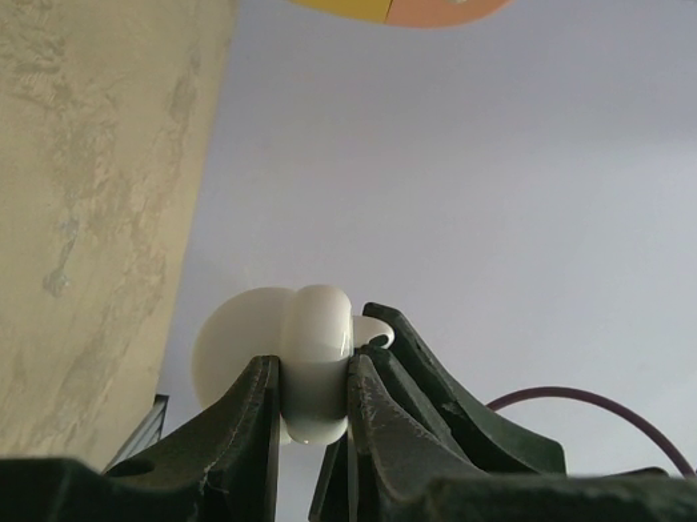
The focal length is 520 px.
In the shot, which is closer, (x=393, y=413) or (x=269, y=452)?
(x=393, y=413)

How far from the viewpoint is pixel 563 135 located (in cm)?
74.9

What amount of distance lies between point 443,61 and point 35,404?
62.4 cm

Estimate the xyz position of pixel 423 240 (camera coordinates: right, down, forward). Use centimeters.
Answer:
(10.7, -2.9, 75.2)

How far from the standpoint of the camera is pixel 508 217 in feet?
2.494

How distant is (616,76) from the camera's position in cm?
74.4

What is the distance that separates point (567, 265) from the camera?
30.88 inches

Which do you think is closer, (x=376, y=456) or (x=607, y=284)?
(x=376, y=456)

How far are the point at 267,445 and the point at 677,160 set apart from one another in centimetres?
85.5

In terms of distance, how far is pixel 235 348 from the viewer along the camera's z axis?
0.160 metres

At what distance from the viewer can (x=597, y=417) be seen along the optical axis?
0.835 meters

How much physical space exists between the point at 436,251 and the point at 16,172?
572mm

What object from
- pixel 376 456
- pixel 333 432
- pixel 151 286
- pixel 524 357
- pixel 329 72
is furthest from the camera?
pixel 524 357

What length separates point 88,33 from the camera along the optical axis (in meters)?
0.313

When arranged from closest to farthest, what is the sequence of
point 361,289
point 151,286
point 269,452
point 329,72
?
point 269,452, point 151,286, point 329,72, point 361,289

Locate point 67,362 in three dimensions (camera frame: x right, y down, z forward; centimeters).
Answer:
(-21.9, 7.9, 39.5)

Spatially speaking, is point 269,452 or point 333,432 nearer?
point 269,452

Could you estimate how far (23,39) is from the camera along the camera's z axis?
0.253 meters

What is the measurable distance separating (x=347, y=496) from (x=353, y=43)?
2.068ft

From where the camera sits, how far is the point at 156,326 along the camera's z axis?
63.9 cm

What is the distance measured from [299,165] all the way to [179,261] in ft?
0.678

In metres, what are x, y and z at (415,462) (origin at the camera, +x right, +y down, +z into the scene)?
(0.010, 0.029, 0.075)

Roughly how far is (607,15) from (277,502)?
0.876m
